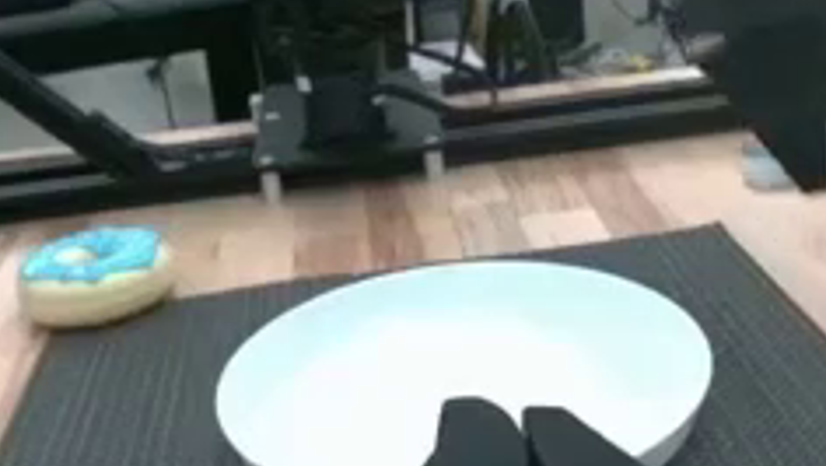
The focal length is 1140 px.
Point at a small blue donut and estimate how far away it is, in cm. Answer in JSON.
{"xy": [120, 247], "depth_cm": 60.1}
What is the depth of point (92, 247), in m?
0.60
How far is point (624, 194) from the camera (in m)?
0.68
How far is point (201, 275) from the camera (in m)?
0.63
